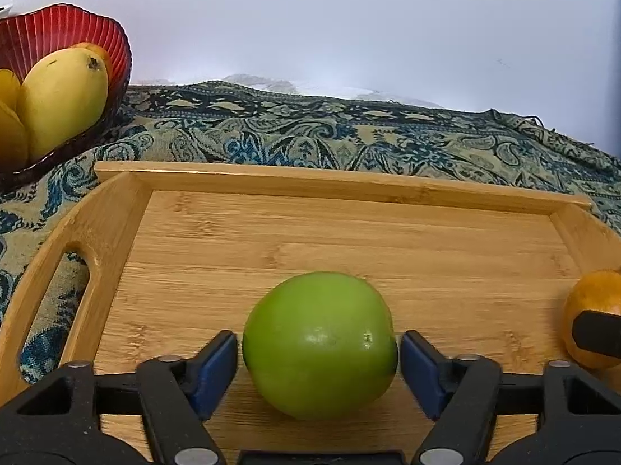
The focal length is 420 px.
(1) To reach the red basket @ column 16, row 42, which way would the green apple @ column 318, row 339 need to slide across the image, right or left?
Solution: Left
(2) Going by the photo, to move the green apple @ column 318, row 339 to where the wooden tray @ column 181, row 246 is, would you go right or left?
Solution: Left
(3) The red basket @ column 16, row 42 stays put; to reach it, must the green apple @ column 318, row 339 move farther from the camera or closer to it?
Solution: Farther
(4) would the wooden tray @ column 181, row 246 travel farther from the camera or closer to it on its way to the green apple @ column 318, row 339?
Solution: Closer
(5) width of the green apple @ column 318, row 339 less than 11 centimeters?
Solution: Yep
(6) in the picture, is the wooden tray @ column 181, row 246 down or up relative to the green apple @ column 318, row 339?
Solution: Up
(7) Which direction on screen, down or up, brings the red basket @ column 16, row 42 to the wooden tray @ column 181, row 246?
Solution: Down
